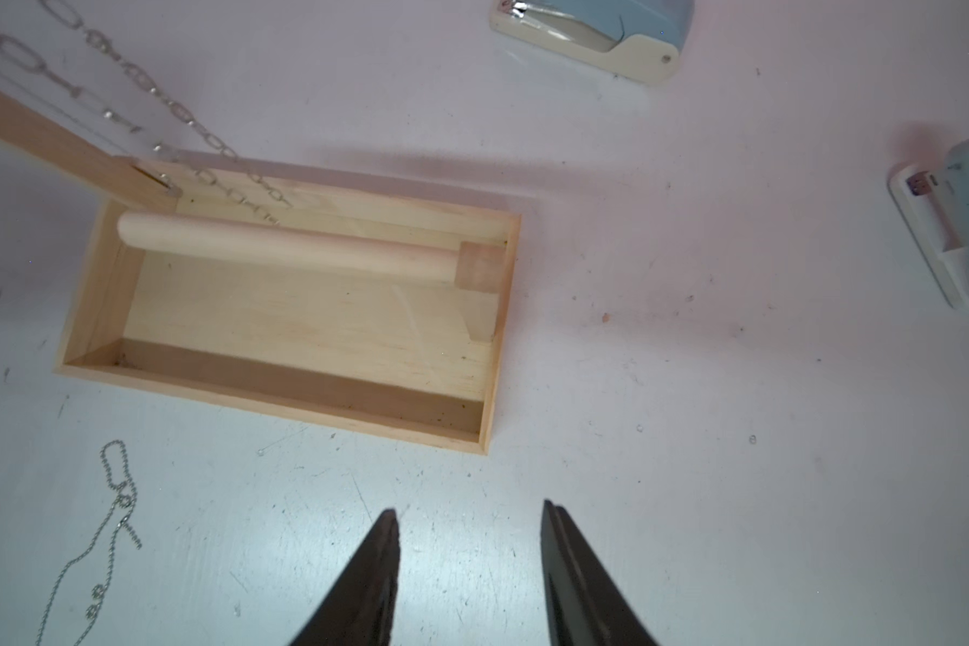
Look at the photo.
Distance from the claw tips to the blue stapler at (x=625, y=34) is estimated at 32.0 cm.
